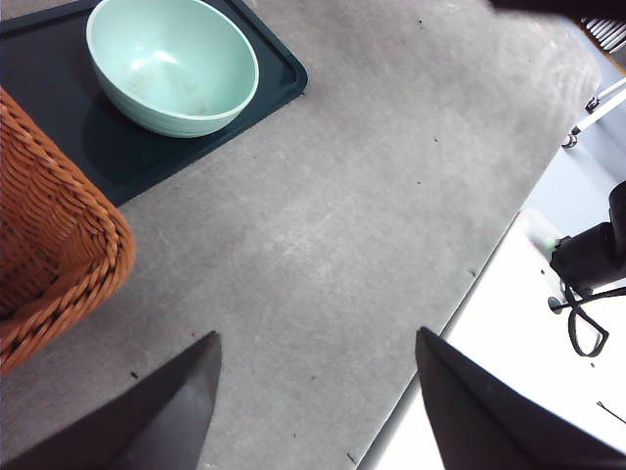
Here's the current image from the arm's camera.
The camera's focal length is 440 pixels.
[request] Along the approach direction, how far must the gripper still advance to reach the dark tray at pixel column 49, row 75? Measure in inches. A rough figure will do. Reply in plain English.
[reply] 10 inches more.
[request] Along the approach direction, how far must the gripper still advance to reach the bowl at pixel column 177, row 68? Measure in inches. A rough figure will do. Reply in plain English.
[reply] 12 inches more.
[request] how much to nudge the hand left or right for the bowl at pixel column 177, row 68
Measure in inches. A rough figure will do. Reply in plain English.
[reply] Approximately 5 inches left.
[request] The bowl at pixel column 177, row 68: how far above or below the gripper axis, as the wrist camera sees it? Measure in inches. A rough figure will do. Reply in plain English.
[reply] Jog 3 inches up.
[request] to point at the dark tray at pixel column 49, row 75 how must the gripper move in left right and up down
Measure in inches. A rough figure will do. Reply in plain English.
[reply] 8 inches left and 3 inches up should do it.
